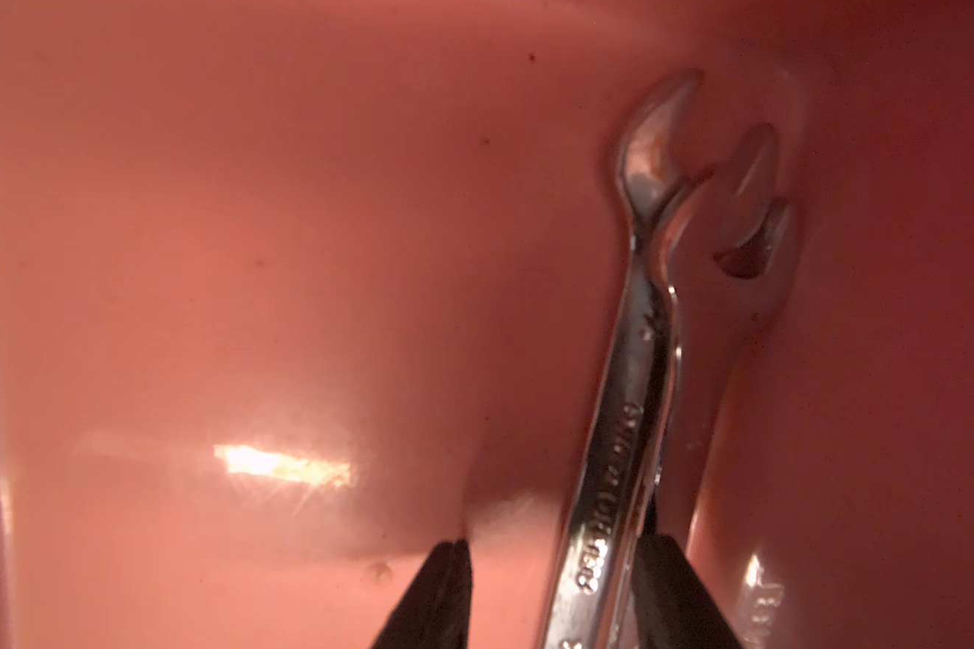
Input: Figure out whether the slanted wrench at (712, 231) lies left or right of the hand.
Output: Right, as far as I can tell.
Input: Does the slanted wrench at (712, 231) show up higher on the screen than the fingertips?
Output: Yes.
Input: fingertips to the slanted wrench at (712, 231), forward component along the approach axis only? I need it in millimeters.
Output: Estimated 25 millimeters.
